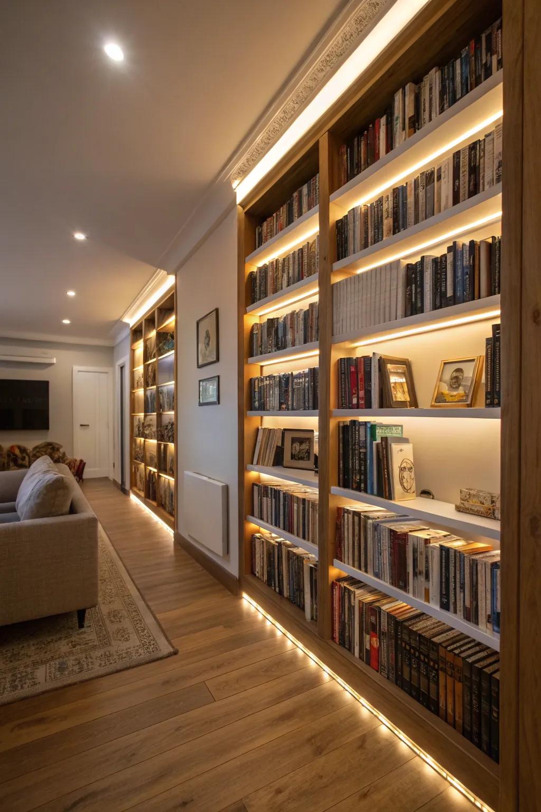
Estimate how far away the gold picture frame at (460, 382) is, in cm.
145.3
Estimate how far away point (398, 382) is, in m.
1.667
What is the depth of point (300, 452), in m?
2.346
